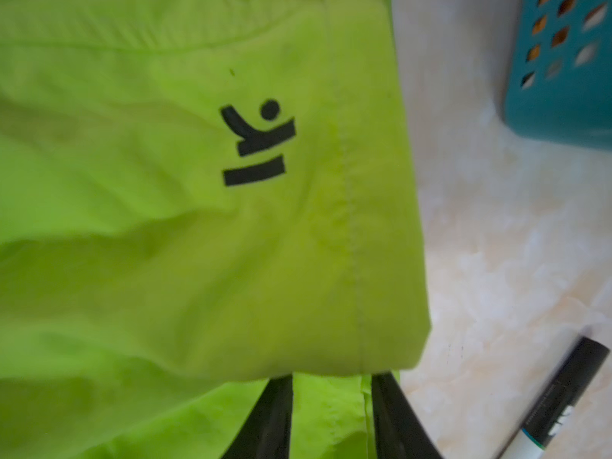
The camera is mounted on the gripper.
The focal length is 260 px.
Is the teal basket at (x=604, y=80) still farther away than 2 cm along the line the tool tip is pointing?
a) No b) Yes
b
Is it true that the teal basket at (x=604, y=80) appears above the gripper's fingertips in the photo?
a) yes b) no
a
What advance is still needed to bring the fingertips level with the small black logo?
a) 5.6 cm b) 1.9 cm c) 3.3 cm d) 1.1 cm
a
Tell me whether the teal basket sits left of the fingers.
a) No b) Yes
a
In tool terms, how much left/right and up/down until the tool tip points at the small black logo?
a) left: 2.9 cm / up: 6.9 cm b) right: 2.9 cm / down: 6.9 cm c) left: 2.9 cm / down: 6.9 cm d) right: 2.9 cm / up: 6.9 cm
a
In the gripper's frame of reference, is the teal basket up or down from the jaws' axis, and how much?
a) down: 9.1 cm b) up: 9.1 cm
b
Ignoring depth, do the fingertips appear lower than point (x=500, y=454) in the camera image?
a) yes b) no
b
